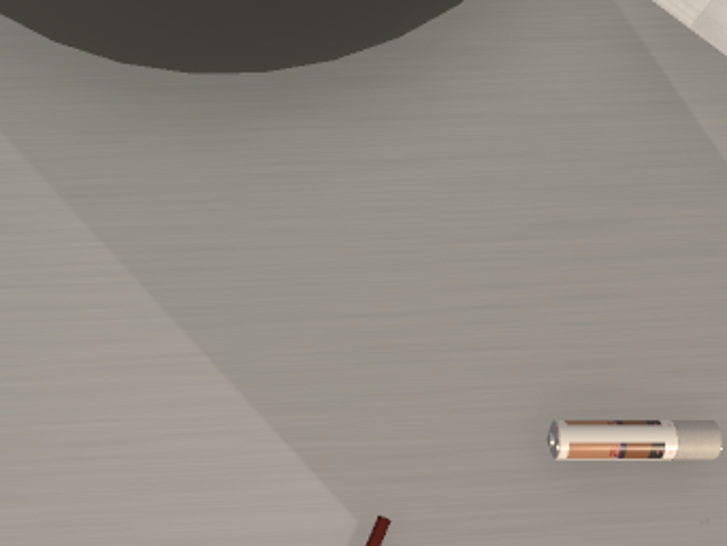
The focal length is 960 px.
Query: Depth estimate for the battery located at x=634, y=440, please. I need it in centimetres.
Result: Estimated at 25.6 centimetres.
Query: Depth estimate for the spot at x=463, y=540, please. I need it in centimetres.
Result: The camera is 25.6 centimetres from the spot at x=463, y=540.
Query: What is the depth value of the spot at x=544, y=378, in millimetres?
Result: I'd estimate 269 millimetres.
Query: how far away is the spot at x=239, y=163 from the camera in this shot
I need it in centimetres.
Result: Maybe 28.1 centimetres.
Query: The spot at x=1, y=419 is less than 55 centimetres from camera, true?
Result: Yes
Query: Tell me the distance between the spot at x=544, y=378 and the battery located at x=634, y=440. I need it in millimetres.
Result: It's about 29 millimetres.
